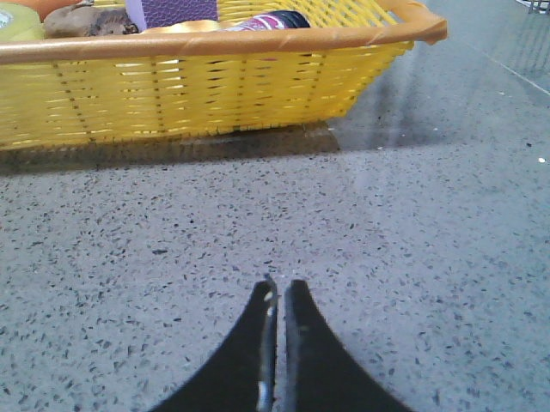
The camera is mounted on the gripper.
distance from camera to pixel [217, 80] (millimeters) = 211
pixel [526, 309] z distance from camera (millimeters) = 171
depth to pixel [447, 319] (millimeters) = 166
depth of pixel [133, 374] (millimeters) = 144
